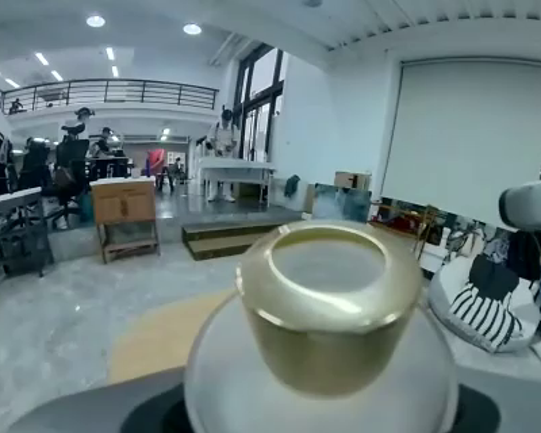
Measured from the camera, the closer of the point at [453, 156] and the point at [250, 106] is the point at [453, 156].
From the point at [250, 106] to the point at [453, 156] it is 481 cm.
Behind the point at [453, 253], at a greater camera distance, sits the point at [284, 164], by 218 cm.
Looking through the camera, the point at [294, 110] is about 331 cm away.
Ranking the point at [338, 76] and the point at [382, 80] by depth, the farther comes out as the point at [338, 76].
